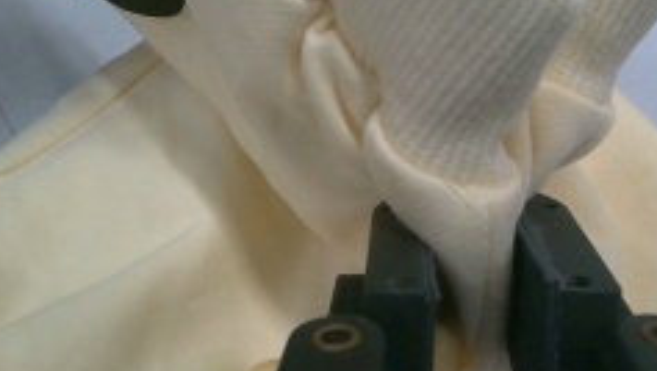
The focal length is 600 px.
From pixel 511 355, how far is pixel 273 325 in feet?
0.21

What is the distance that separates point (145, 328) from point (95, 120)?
0.07 m

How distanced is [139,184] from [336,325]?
0.11 meters

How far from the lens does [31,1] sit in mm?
252

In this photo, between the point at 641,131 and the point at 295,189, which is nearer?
the point at 295,189

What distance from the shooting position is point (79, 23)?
242 mm

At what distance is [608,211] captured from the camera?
0.15 m

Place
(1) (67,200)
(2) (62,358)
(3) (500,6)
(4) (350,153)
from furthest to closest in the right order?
(1) (67,200), (2) (62,358), (4) (350,153), (3) (500,6)

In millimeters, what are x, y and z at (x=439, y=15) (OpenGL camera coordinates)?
(14, 21, -75)

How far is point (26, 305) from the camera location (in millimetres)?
146

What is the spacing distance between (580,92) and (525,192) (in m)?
0.02

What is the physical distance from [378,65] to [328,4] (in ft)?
0.04

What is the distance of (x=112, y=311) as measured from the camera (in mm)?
134

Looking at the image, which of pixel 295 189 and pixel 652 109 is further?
pixel 652 109

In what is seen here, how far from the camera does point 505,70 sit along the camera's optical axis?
0.247 ft

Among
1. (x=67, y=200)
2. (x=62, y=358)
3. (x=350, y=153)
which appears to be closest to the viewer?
(x=350, y=153)

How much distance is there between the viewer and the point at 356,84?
88 mm

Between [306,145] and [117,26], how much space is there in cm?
16.5

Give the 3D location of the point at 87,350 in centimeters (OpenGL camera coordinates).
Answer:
(-4.7, -3.3, -12.6)

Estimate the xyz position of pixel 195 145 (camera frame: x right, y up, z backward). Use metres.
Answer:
(-0.035, 0.011, -0.168)

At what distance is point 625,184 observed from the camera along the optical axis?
159mm

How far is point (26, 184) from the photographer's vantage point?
17.0 centimetres
